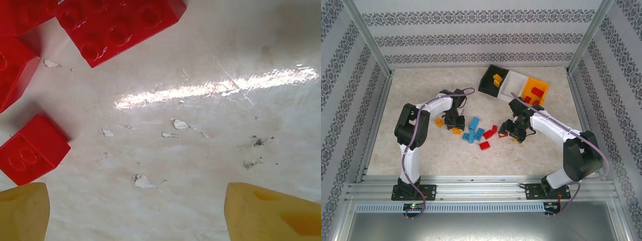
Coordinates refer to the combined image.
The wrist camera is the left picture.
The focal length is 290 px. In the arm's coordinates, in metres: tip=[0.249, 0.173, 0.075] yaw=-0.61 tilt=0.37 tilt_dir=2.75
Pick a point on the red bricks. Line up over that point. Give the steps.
Red bricks: pixel (121, 4)
Where the gripper would land: (182, 94)
Gap right in the picture ≈ -0.024 m
Gap up in the picture ≈ 0.049 m
Picture right, in the arm's axes = (cos(yaw), sin(yaw)) = (cos(-0.61), sin(-0.61)) = (0.820, -0.573)
Picture up, in the arm's axes = (-sin(yaw), cos(yaw)) = (0.573, 0.820)
Move = gap right × picture right + gap up × picture up = -0.024 × (0.820, -0.573) + 0.049 × (0.573, 0.820) = (0.008, 0.054) m
New position = tip + move = (0.249, 0.173) + (0.008, 0.054) = (0.257, 0.227) m
Length of the move = √(0.008² + 0.054²) = 0.055 m
Lined up to begin with (within 0.02 m)? 0.055 ≥ 0.02, so no
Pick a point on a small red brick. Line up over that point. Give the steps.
Small red brick: pixel (29, 149)
Where the gripper would land: (182, 94)
Gap right in the picture ≈ -0.088 m
Gap up in the picture ≈ -0.045 m
Picture right, in the arm's axes = (cos(yaw), sin(yaw)) = (cos(-0.61), sin(-0.61)) = (0.820, -0.573)
Picture up, in the arm's axes = (-sin(yaw), cos(yaw)) = (0.573, 0.820)
Move = gap right × picture right + gap up × picture up = -0.088 × (0.820, -0.573) + (-0.045) × (0.573, 0.820) = (-0.098, 0.014) m
New position = tip + move = (0.249, 0.173) + (-0.098, 0.014) = (0.151, 0.187) m
Length of the move = √((-0.098)² + 0.014²) = 0.099 m
Lined up to begin with (within 0.02 m)? 0.099 ≥ 0.02, so no
